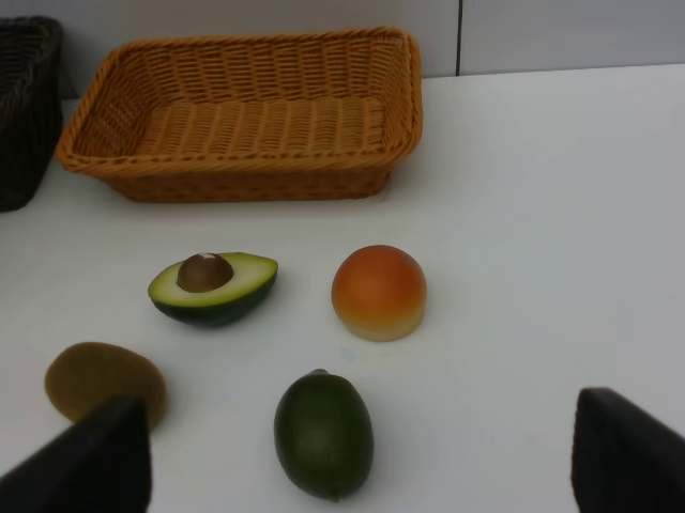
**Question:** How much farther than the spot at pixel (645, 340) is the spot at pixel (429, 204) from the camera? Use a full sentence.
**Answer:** The additional distance from the camera to the spot at pixel (429, 204), beyond the spot at pixel (645, 340), is 103 millimeters.

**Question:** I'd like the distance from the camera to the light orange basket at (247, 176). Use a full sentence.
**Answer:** From where the picture was taken, the light orange basket at (247, 176) is about 524 millimeters away.

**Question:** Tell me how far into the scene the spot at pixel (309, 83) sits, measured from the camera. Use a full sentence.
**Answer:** In camera coordinates, the spot at pixel (309, 83) has a depth of 662 millimeters.

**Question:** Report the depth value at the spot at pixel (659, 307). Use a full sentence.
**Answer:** From where the picture was taken, the spot at pixel (659, 307) is about 467 millimeters away.

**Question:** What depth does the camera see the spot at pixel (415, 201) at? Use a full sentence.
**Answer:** The spot at pixel (415, 201) appears at a camera distance of 556 millimeters.

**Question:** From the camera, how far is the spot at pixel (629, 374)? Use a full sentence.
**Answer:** The z-distance from the camera to the spot at pixel (629, 374) is 431 millimeters.

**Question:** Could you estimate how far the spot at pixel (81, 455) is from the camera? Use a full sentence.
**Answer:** The distance from the camera to the spot at pixel (81, 455) is 94 millimeters.

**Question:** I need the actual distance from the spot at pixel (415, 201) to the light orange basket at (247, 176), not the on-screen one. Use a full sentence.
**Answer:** From the spot at pixel (415, 201) to the light orange basket at (247, 176) it is 143 millimeters.

